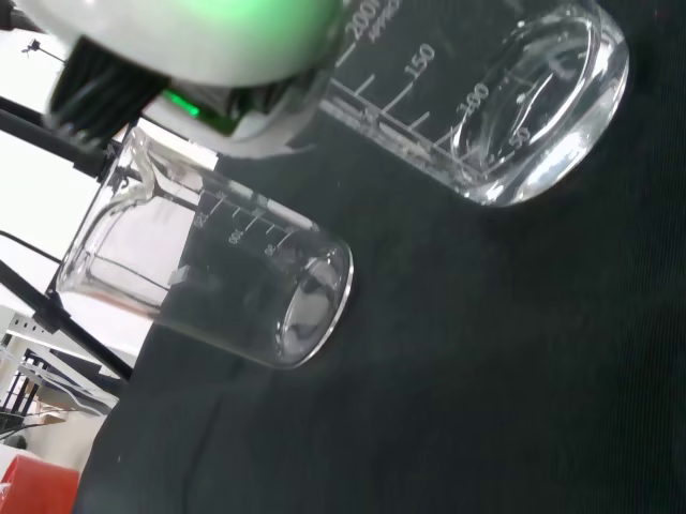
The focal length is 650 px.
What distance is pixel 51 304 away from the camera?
0.699m

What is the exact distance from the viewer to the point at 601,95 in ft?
0.572

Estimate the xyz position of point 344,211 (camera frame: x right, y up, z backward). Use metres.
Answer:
(-0.001, 0.022, -0.305)

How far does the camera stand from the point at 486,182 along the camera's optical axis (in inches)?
7.42

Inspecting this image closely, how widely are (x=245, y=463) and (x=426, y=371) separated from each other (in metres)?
0.112

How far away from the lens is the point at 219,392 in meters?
0.336

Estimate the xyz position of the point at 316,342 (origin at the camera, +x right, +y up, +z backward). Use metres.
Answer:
(-0.012, -0.034, -0.263)

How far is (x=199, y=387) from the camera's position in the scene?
1.201 feet

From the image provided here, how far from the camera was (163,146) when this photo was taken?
24.0 cm

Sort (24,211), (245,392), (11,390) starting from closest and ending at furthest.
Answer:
(245,392) < (24,211) < (11,390)

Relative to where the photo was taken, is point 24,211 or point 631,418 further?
point 24,211

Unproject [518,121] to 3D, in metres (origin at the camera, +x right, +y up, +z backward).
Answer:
(0.045, 0.036, -0.173)

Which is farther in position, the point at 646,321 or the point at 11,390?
the point at 11,390

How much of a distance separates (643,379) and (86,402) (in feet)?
9.468

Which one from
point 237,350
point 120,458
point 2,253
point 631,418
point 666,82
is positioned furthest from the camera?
point 2,253

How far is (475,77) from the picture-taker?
0.164m

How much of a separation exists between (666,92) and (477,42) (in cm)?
4.9

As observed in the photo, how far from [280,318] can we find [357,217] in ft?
0.183

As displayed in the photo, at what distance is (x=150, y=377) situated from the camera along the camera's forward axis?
1.527ft

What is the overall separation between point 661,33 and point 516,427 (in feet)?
0.360

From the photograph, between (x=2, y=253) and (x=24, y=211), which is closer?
(x=2, y=253)

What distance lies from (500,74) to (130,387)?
1.373 feet

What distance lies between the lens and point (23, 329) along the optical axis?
215.3 centimetres
